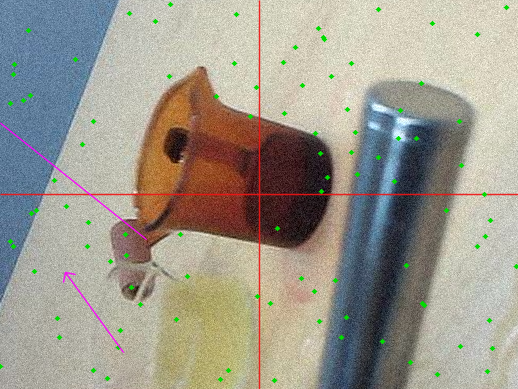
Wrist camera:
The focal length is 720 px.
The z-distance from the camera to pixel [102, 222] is 581 mm.
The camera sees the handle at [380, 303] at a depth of 128 mm.
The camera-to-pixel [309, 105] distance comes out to 319 mm.
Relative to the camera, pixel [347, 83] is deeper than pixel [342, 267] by 161 mm.
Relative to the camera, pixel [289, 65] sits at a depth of 345 mm.
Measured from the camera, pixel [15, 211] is 2026 mm away.
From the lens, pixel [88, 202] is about 631 mm away.
